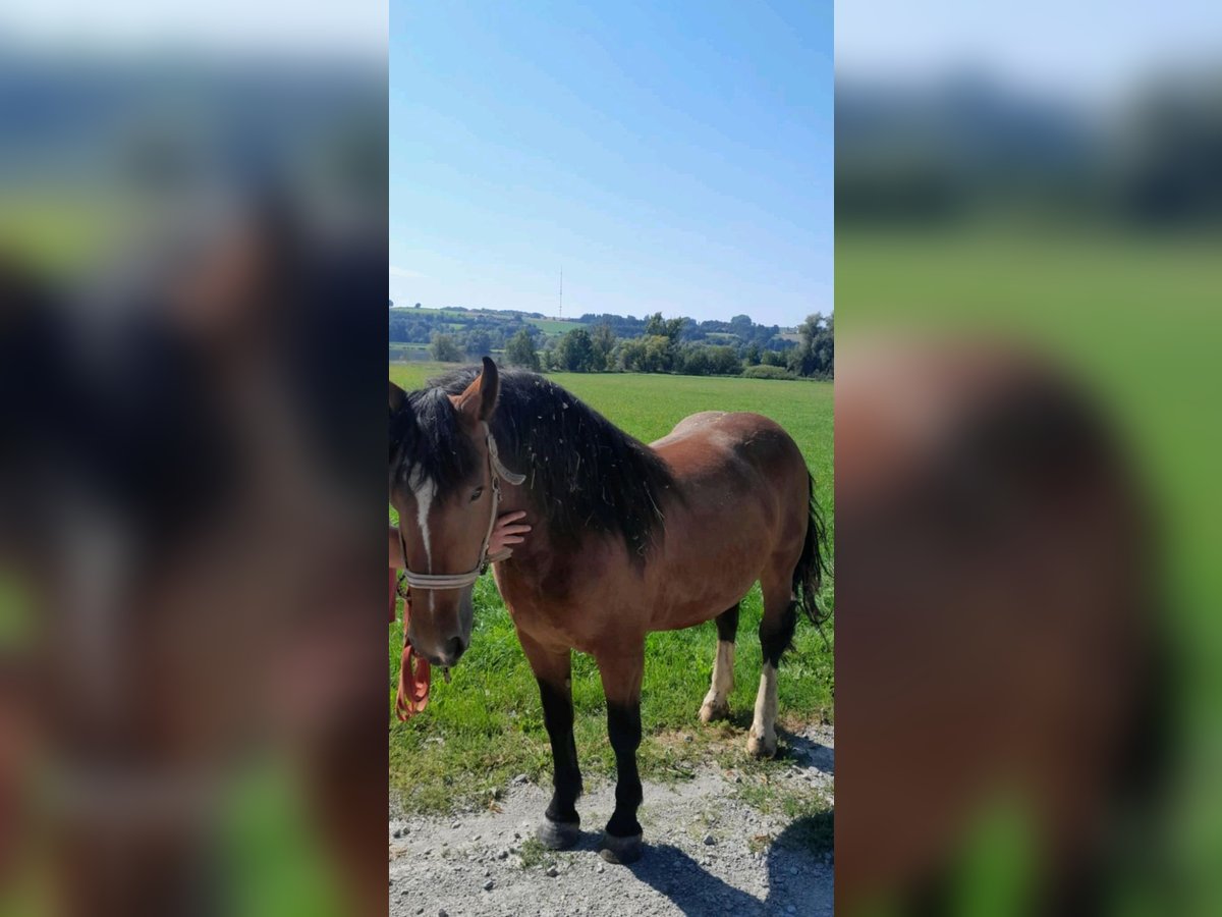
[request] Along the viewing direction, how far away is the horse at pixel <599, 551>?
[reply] 3.16 m.
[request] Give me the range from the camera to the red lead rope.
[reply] 3.01 m.
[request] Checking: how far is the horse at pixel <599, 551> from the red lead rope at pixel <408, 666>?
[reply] 0.72 m.
